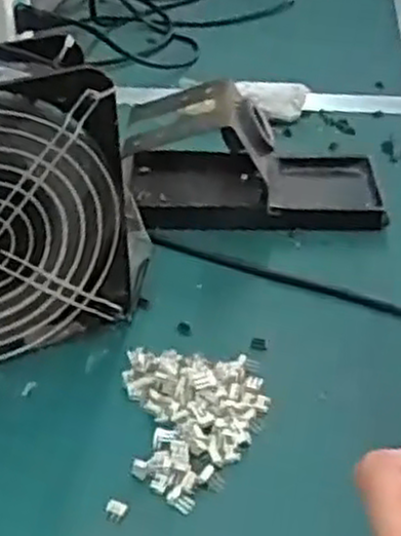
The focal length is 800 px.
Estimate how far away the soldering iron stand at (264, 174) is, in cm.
49.6
